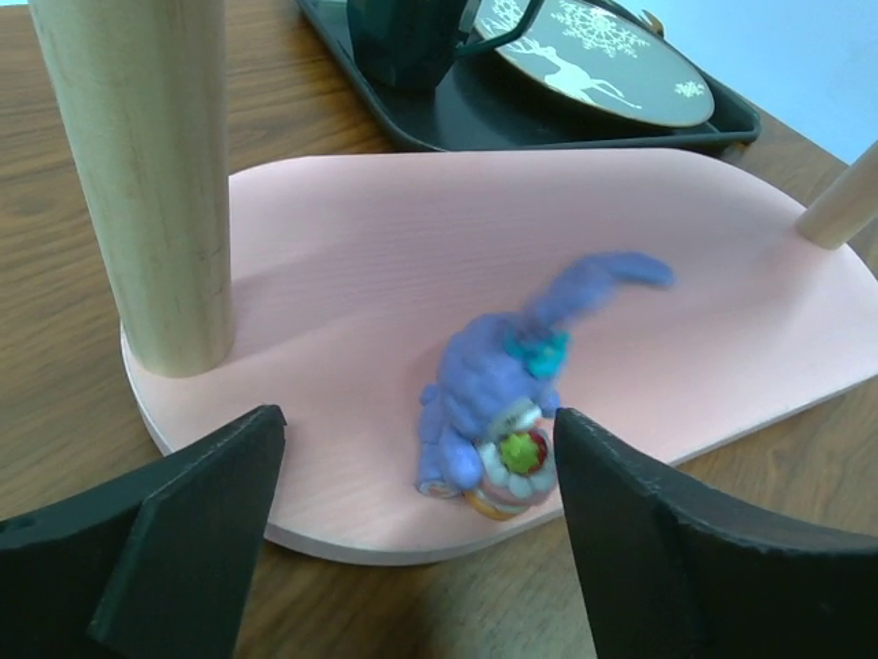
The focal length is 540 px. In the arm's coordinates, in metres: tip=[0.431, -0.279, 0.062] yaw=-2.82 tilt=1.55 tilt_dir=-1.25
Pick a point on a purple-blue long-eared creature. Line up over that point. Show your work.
Purple-blue long-eared creature: pixel (498, 371)
Where the gripper would land: (404, 458)
Error right in the image ≈ 0.016 m
Error up in the image ≈ 0.004 m
Image right, in the arm's axes = (cos(yaw), sin(yaw)) = (cos(-2.82), sin(-2.82)) = (-0.949, -0.316)
Image up, in the arm's axes = (-sin(yaw), cos(yaw)) = (0.316, -0.949)
Move = error right * image right + error up * image up = 0.016 * (-0.949, -0.316) + 0.004 * (0.316, -0.949) = (-0.014, -0.009) m
New position = tip + move = (0.431, -0.279) + (-0.014, -0.009) = (0.417, -0.288) m
Length of the move = sqrt((-0.014)^2 + (-0.009)^2) = 0.017 m
Lined up before moving (within 0.02 m)? 0.017 < 0.02, so yes
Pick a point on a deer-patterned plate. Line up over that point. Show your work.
Deer-patterned plate: pixel (580, 51)
Where the gripper would land: (404, 458)
Error right in the image ≈ 0.134 m
Error up in the image ≈ 0.399 m
Image right, in the arm's axes = (cos(yaw), sin(yaw)) = (cos(-2.82), sin(-2.82)) = (-0.949, -0.316)
Image up, in the arm's axes = (-sin(yaw), cos(yaw)) = (0.316, -0.949)
Move = error right * image right + error up * image up = 0.134 * (-0.949, -0.316) + 0.399 * (0.316, -0.949) = (-0.001, -0.421) m
New position = tip + move = (0.431, -0.279) + (-0.001, -0.421) = (0.430, -0.700) m
Length of the move = sqrt((-0.001)^2 + (-0.421)^2) = 0.421 m
Lined up before moving (within 0.02 m)? 0.421 >= 0.02, so no
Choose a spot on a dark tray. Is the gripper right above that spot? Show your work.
Dark tray: pixel (486, 109)
Where the gripper would land: (404, 458)
Error right in the image ≈ 0.046 m
Error up in the image ≈ 0.274 m
Image right, in the arm's axes = (cos(yaw), sin(yaw)) = (cos(-2.82), sin(-2.82)) = (-0.949, -0.316)
Image up, in the arm's axes = (-sin(yaw), cos(yaw)) = (0.316, -0.949)
Move = error right * image right + error up * image up = 0.046 * (-0.949, -0.316) + 0.274 * (0.316, -0.949) = (0.043, -0.275) m
New position = tip + move = (0.431, -0.279) + (0.043, -0.275) = (0.474, -0.554) m
Length of the move = sqrt(0.043^2 + (-0.275)^2) = 0.278 m
Lined up (within 0.02 m)? 0.278 >= 0.02, so no
